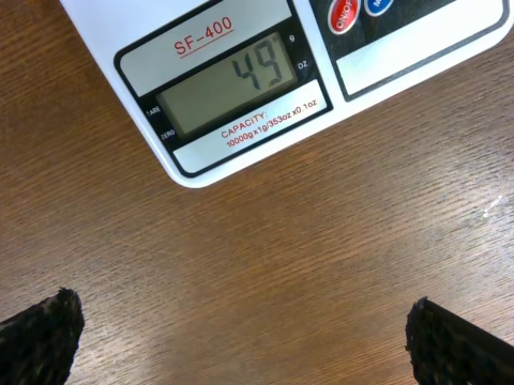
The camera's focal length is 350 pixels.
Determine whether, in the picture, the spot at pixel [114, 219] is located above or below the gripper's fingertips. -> above
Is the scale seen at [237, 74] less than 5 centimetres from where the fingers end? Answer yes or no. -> no
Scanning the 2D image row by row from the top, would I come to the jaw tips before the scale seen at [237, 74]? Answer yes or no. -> no
